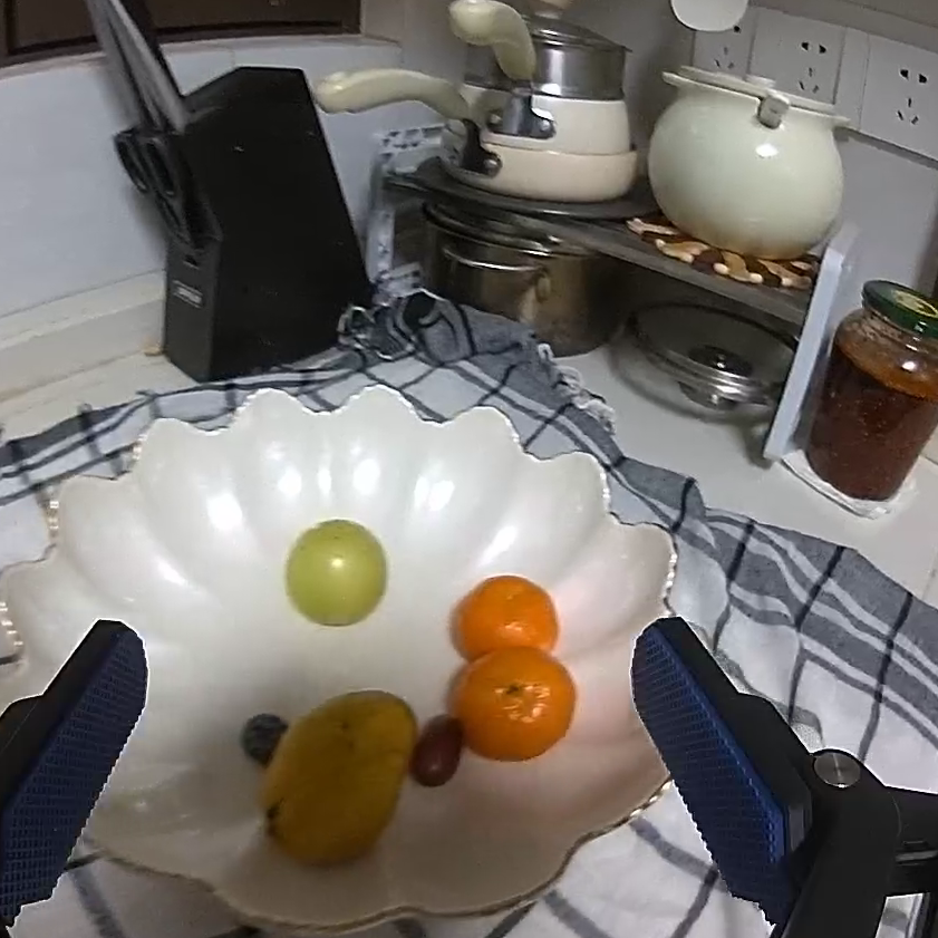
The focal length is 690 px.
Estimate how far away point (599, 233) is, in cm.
48.0
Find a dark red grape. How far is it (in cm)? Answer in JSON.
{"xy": [437, 751], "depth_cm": 24.4}
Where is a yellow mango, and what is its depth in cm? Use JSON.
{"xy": [340, 779], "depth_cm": 21.6}
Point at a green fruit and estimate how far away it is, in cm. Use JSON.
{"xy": [335, 572], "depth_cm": 30.2}
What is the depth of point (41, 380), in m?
0.511
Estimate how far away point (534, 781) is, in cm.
24.3
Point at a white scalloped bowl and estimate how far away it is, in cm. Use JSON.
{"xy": [179, 516], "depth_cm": 34.1}
